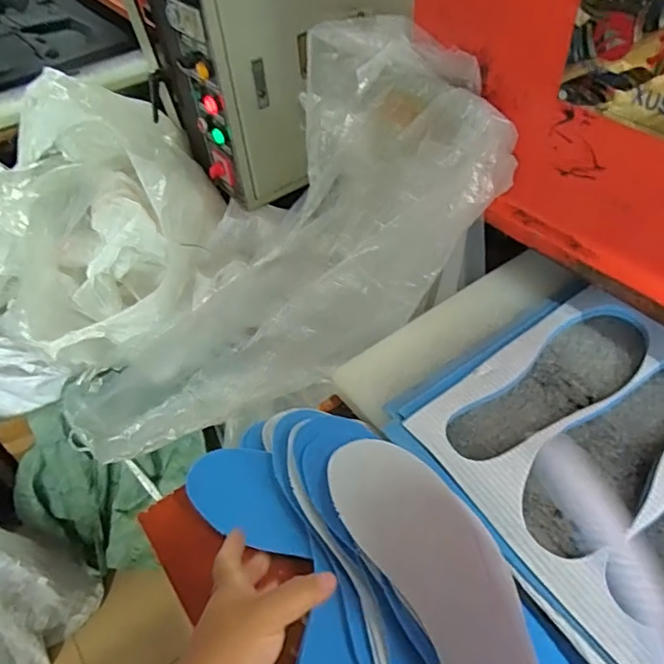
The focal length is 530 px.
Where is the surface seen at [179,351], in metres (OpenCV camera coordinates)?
(-0.212, 0.027, 0.740)

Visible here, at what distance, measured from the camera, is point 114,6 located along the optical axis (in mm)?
1405

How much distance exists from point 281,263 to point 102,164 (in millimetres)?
520

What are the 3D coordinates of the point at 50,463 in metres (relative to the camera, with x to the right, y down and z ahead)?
(-0.617, 0.287, 1.166)

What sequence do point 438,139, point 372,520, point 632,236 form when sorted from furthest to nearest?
point 438,139 → point 632,236 → point 372,520

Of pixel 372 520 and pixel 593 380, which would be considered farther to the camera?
pixel 593 380

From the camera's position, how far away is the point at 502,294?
65.9 cm

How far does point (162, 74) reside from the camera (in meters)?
1.078

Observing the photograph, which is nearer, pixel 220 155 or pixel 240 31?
pixel 240 31

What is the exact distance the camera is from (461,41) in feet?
1.911

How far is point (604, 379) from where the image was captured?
562 millimetres

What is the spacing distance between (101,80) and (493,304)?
104.7cm

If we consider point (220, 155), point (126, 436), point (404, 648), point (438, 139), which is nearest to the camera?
point (404, 648)

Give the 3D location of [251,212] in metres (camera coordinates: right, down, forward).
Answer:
(-0.171, -0.255, 1.133)

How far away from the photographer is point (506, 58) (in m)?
0.557

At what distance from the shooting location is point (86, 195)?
3.405 ft

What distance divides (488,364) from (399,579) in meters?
0.258

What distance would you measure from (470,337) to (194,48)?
70.0 cm

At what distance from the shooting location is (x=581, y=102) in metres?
0.500

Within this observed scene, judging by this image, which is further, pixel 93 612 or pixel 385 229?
pixel 93 612

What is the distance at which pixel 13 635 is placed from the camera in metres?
1.222

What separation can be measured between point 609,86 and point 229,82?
0.659 metres

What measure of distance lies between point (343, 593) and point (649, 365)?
1.287ft
